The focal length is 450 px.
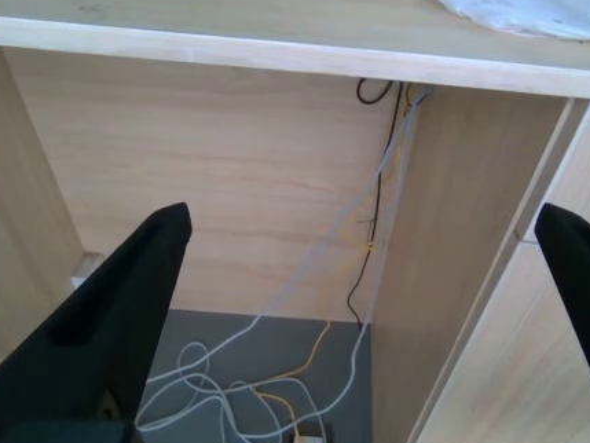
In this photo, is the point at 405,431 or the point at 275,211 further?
the point at 275,211

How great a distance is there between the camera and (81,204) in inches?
41.38

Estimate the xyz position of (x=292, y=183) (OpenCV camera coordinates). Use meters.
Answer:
(-0.002, -0.079, 0.962)

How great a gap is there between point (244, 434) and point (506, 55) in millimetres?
995

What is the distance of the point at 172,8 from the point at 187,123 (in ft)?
1.924

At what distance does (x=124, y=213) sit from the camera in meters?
1.059

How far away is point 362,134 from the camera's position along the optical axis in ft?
2.850

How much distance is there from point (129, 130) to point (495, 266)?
0.748 m

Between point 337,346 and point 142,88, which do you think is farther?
point 337,346

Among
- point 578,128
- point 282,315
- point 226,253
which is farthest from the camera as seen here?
point 282,315

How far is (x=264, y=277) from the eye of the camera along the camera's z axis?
1158 millimetres

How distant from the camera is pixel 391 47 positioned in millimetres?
283

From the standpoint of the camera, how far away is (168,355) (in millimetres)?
1180

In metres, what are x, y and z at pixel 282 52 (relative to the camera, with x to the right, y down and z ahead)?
(-0.006, -0.103, 0.283)

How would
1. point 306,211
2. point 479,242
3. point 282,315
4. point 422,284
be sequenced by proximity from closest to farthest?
point 479,242, point 422,284, point 306,211, point 282,315

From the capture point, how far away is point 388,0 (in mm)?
358

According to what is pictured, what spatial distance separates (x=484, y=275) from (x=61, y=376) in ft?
1.378

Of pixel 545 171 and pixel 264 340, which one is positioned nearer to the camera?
pixel 545 171

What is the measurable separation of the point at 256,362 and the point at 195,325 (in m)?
0.199

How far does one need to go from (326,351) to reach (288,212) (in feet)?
1.312

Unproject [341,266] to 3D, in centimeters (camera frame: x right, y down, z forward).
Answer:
(11.7, 10.8, 109.3)

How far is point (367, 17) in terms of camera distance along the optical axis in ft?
1.072

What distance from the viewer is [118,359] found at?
0.089m
